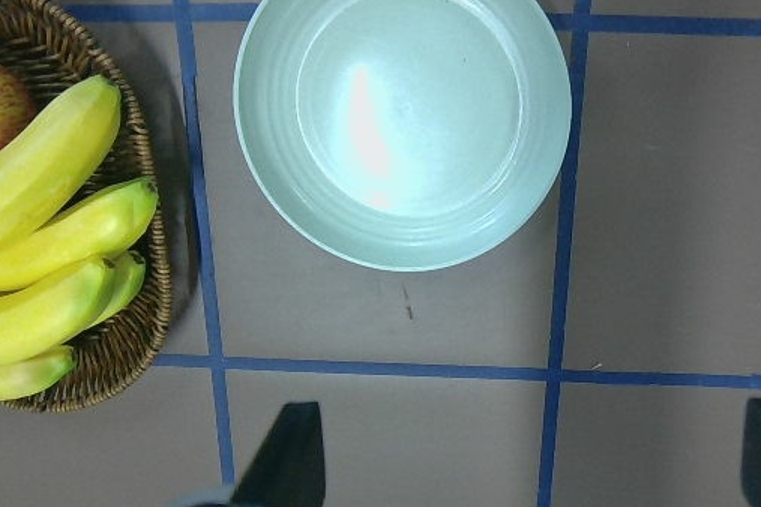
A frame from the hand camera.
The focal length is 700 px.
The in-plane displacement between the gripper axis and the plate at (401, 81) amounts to 6.6 centimeters to the left and 7.9 centimeters up.
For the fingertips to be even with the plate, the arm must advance 28.3 centimeters.
